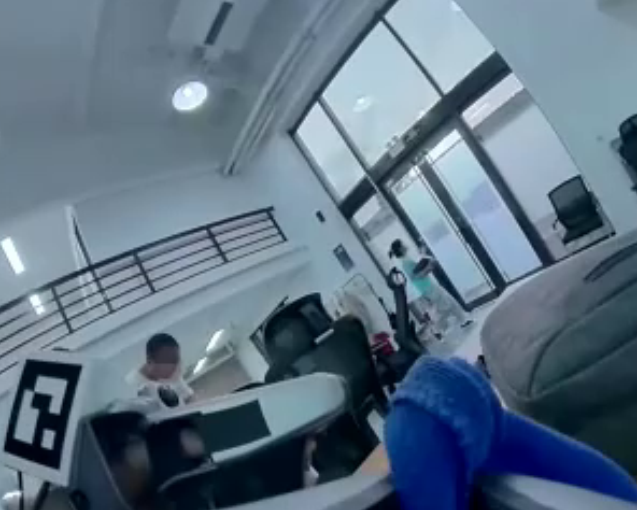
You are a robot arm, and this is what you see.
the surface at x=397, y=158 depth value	4.72 m
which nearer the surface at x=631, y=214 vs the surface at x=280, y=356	the surface at x=280, y=356
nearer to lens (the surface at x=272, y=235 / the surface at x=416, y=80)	the surface at x=416, y=80
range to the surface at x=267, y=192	6.84 m
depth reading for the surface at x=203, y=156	6.56 m
